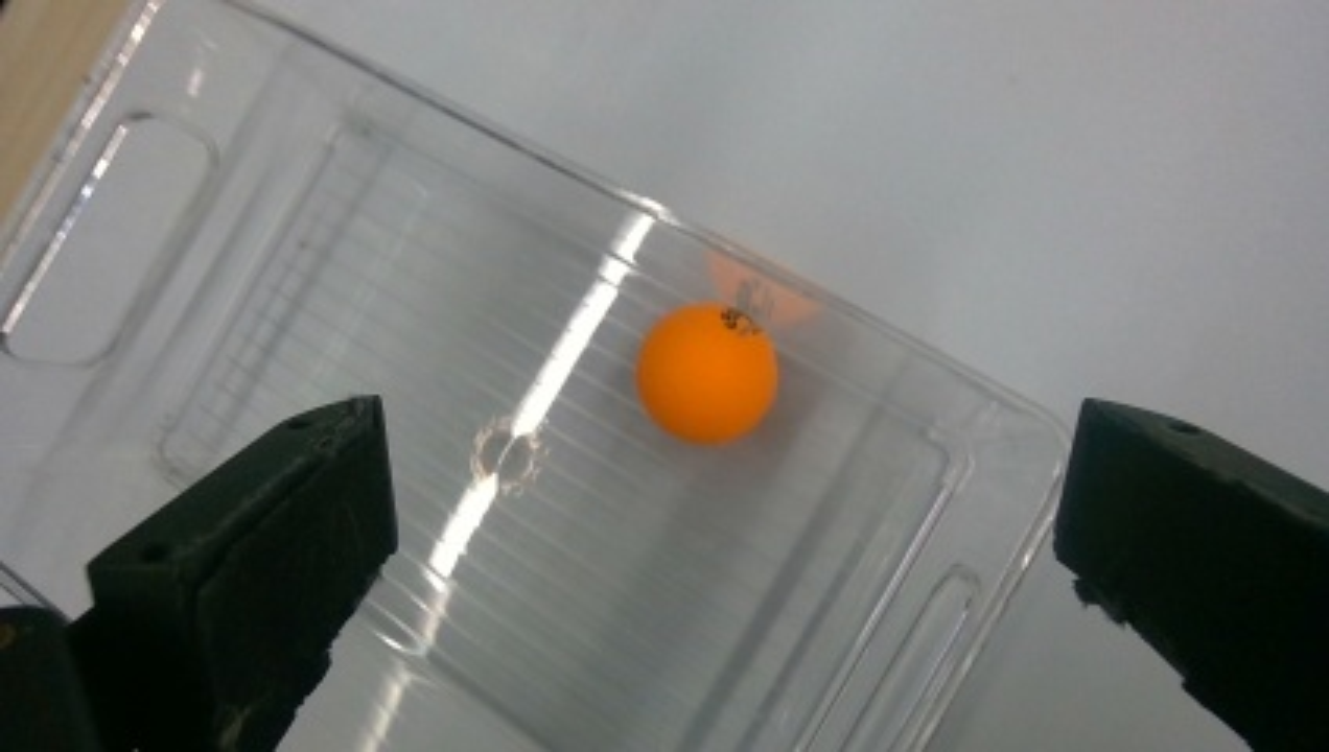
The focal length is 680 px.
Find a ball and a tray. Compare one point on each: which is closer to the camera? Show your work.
Ball: at (706, 374), depth ≈ 18.2 cm
Tray: at (318, 236), depth ≈ 25.7 cm
Comparison: 18.2 < 25.7
Answer: ball
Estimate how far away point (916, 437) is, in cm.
21.2
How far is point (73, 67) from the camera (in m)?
0.310
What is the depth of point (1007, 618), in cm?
20.3
